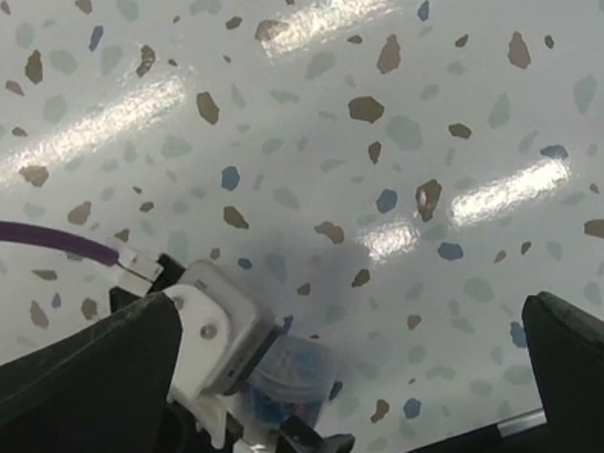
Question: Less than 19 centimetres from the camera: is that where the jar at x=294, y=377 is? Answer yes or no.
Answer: No.

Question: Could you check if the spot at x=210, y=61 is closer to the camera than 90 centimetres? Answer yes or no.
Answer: Yes.

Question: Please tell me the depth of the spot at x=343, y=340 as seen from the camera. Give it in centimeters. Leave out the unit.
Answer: 40.3

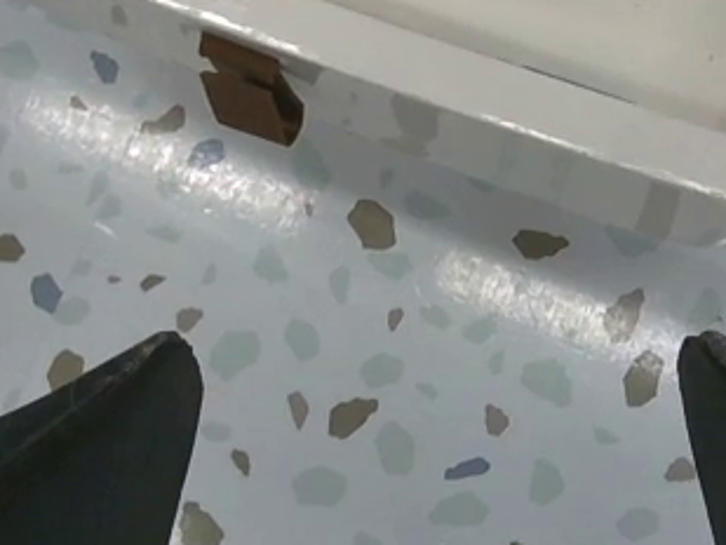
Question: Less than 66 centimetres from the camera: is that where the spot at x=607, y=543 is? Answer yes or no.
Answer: Yes.

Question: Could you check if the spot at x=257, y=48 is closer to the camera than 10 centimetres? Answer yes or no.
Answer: No.

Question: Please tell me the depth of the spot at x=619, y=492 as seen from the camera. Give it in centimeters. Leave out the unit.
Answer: 32.0

